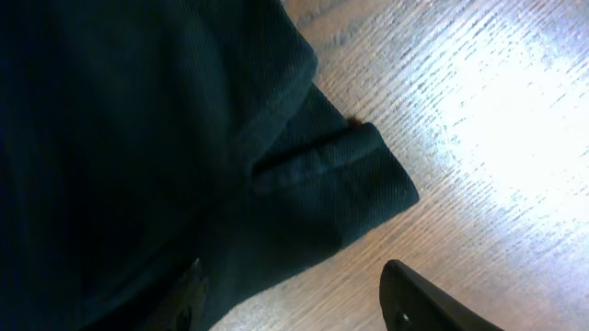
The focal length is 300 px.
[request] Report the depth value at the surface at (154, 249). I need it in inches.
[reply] 4.5 inches.
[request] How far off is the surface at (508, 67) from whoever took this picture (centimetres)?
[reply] 10.7 centimetres.
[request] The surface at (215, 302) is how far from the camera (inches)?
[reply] 5.0 inches.
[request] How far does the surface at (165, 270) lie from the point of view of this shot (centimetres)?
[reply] 11.9 centimetres.
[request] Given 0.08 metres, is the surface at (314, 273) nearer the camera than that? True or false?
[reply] False.
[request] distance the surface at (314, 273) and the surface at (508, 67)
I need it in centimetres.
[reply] 11.2 centimetres.
